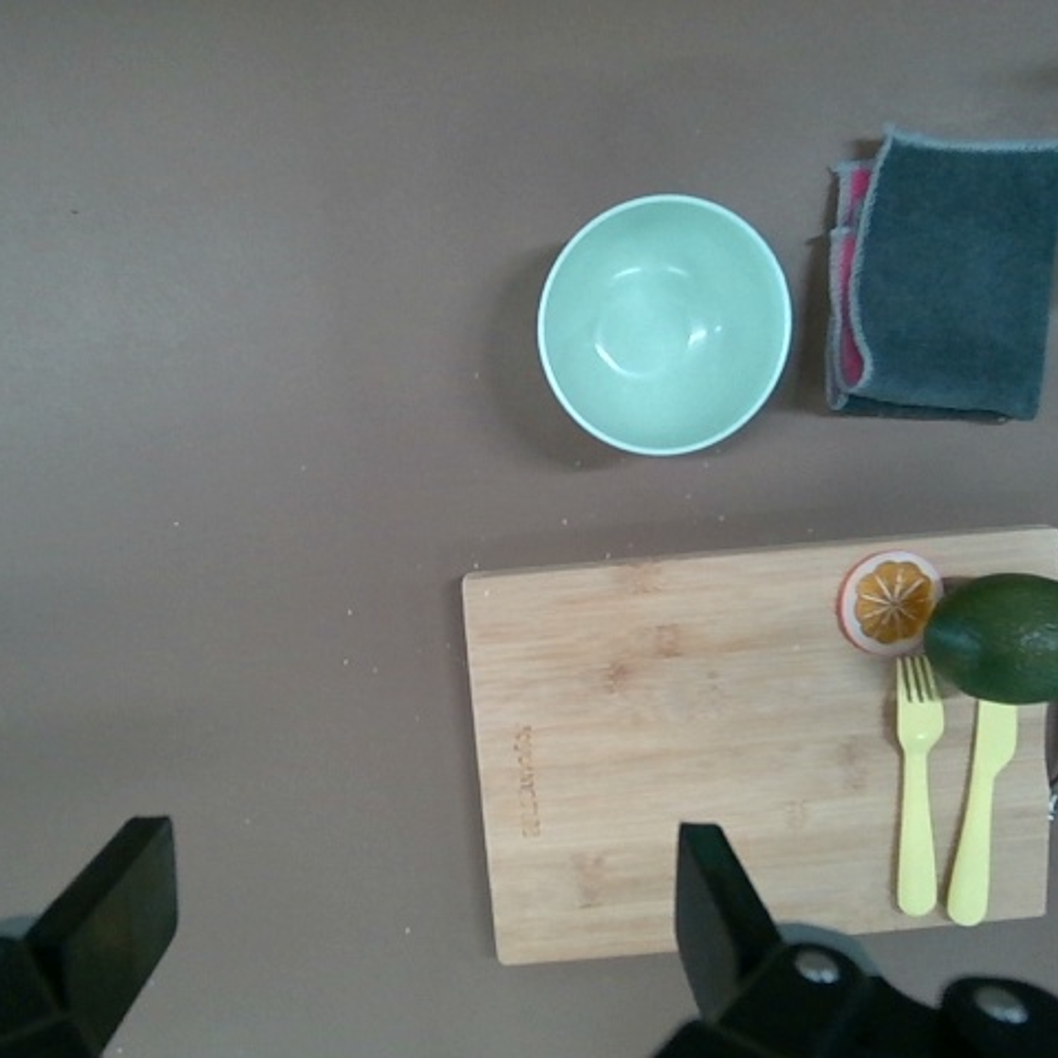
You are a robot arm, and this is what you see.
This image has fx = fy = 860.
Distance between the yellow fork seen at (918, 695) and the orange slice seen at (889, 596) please Just about 6 cm.
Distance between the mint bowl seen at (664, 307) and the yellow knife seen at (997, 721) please Just about 30 cm.
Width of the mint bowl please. Looks like 12 cm.
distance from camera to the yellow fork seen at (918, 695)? Depth: 47 cm.
